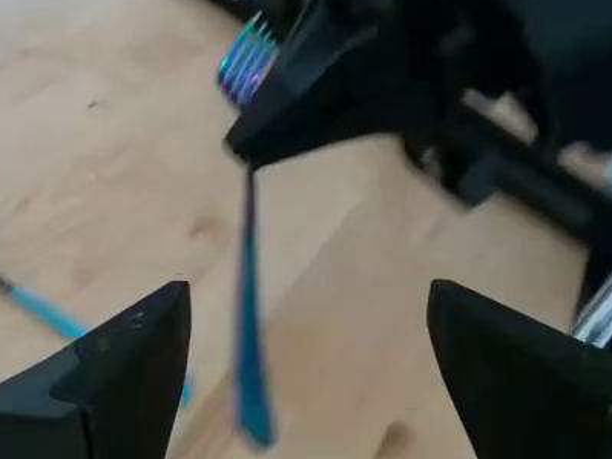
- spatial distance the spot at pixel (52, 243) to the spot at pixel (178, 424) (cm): 13
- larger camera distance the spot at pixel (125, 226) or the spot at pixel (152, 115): spot at pixel (152, 115)
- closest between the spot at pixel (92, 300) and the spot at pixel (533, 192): spot at pixel (92, 300)
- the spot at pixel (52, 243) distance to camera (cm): 29
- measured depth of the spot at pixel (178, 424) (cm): 26
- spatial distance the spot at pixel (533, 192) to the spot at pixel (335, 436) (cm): 29
